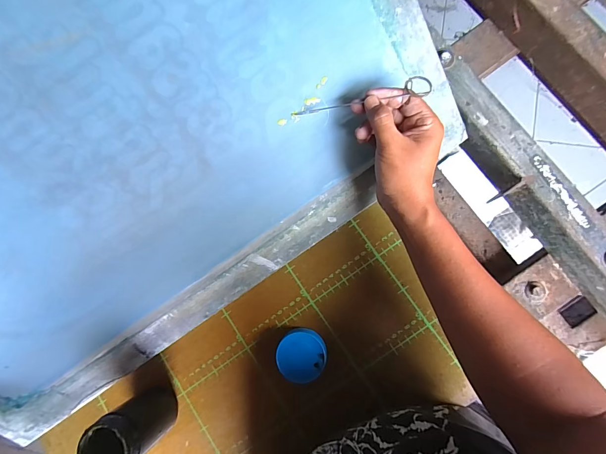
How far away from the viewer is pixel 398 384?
39.3 cm

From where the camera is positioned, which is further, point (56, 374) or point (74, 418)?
point (74, 418)

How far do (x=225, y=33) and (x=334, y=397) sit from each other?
1.366 feet

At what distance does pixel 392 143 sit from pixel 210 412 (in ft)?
1.273

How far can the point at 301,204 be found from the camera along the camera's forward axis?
0.375 meters

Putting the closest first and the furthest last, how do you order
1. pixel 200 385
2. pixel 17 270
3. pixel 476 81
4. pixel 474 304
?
pixel 474 304 → pixel 17 270 → pixel 476 81 → pixel 200 385

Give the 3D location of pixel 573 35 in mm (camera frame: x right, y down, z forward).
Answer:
(305, -216, 367)

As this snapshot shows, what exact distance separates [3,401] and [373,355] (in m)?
0.439

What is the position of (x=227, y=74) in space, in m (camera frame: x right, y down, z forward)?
(-0.071, -0.144, 0.306)

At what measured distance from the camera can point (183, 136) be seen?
320 millimetres

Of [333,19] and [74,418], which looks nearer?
[333,19]

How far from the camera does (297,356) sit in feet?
1.265

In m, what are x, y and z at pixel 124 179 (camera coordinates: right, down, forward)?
(-0.177, -0.047, 0.322)

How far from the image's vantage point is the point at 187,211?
1.136 ft

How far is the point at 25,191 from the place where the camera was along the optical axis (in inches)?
12.05

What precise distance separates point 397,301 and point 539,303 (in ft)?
0.566

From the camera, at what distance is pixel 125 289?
36.3 cm

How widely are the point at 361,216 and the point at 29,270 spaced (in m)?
0.370

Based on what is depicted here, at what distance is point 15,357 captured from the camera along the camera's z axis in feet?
1.211

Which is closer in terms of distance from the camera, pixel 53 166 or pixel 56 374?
pixel 53 166

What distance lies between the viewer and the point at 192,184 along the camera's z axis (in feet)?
1.110

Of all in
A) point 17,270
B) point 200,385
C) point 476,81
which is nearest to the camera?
point 17,270

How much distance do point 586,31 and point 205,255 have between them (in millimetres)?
499
